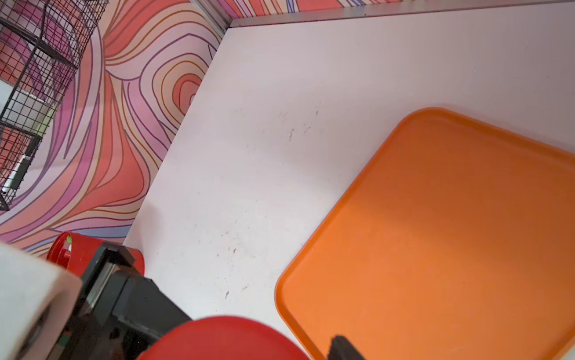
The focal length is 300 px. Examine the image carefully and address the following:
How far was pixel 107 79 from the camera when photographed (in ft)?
1.915

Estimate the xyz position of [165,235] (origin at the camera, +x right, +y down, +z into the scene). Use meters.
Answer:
(-0.256, 0.108, 0.575)

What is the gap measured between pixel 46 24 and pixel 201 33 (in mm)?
350

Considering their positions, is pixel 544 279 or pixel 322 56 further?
pixel 322 56

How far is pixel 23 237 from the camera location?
0.527 meters

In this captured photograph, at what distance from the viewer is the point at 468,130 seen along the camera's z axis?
386mm

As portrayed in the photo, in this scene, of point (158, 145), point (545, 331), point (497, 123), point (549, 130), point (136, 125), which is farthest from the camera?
point (158, 145)

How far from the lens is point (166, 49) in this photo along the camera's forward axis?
0.670 meters

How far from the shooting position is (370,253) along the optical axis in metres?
0.384

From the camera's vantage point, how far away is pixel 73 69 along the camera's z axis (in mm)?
448

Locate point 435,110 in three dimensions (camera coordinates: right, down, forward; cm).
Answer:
(17.3, -7.8, 40.5)

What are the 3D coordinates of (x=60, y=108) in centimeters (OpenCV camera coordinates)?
(-46.2, -13.7, 52.5)

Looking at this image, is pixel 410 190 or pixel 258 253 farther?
pixel 258 253

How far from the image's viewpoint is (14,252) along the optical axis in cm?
6.4

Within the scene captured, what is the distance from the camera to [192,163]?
0.611m

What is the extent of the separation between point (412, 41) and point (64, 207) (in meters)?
0.718

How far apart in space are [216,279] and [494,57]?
465mm

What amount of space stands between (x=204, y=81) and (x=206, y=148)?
0.612ft

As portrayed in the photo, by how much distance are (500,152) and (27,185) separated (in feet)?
2.503

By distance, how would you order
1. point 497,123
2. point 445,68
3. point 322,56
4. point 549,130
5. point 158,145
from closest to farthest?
1. point 549,130
2. point 497,123
3. point 445,68
4. point 322,56
5. point 158,145

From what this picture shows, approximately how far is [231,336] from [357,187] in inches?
14.17

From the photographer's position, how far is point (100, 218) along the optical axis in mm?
647

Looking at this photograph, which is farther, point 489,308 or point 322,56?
point 322,56
